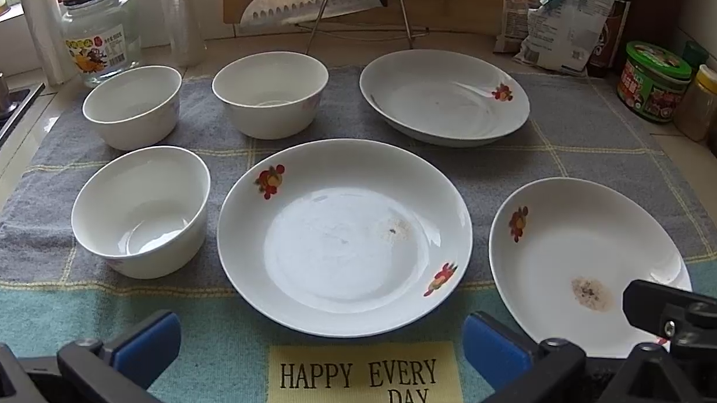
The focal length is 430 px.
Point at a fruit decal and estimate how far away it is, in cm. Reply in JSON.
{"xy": [442, 276], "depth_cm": 27.9}
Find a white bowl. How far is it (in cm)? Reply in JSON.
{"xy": [141, 211], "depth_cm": 33.3}
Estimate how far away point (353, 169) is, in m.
0.36
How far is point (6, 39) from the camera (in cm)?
54.2
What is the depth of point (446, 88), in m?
0.47
